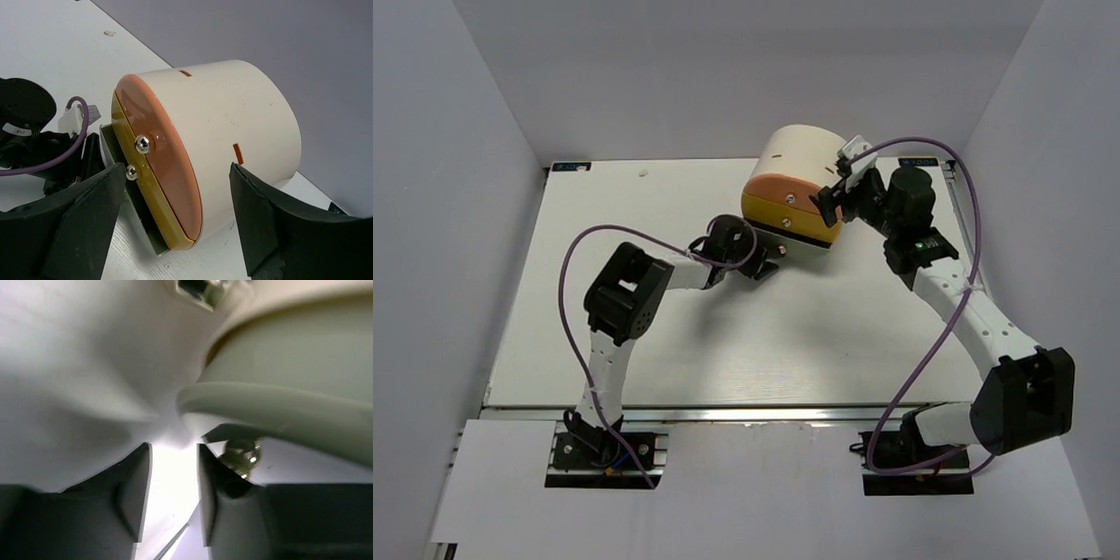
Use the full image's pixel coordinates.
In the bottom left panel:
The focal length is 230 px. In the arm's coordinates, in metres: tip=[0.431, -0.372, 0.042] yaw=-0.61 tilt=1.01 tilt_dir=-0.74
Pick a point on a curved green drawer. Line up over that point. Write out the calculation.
Curved green drawer: at (291, 350)
Spot straight below the gripper: (148, 432)
Error right in the image ≈ 0.021 m
Error up in the image ≈ 0.082 m
Image right, in the arm's axes = (cos(yaw), sin(yaw)) = (cos(-0.61), sin(-0.61)) = (0.820, -0.573)
Image up, in the arm's axes = (-sin(yaw), cos(yaw)) = (0.573, 0.820)
Move = error right × image right + error up × image up = 0.021 × (0.820, -0.573) + 0.082 × (0.573, 0.820) = (0.064, 0.055) m
Target = tip + move = (0.431, -0.372) + (0.064, 0.055) = (0.495, -0.317) m
Length of the move = √(0.064² + 0.055²) = 0.084 m
Lined up to begin with (within 0.02 m)? 0.084 ≥ 0.02, so no
